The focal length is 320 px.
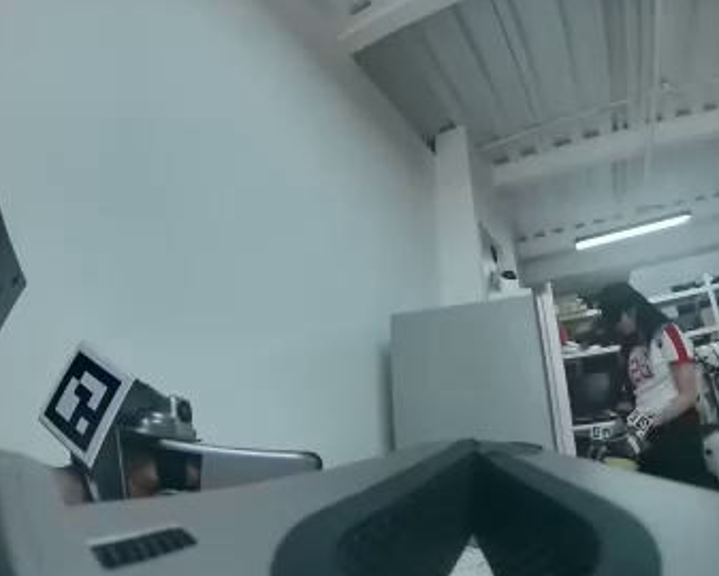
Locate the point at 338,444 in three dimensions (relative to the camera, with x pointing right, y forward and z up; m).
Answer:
(-0.084, 0.965, -0.476)

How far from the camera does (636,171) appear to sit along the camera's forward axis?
2.015m

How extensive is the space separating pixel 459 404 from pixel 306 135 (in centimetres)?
105.2

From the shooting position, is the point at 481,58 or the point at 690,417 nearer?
the point at 690,417

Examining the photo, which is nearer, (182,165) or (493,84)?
(182,165)

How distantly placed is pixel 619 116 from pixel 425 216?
1.613m

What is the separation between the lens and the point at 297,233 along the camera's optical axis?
1042mm

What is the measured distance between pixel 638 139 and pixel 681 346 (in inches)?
65.77

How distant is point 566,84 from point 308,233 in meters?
1.782

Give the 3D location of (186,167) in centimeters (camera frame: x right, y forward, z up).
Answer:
(-44.6, 79.5, 29.1)

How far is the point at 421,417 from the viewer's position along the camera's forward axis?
0.968 metres

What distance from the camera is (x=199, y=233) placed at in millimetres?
802

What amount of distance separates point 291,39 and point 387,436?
154.8cm

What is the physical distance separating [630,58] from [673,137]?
2.398 feet

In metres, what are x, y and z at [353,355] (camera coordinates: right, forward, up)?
(-0.026, 1.113, -0.228)

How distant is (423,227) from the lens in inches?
66.38

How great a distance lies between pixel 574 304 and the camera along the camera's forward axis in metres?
2.714

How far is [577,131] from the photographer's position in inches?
70.56

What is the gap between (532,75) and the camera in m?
1.488

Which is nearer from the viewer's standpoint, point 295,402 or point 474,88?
point 295,402

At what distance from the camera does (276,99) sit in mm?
1045
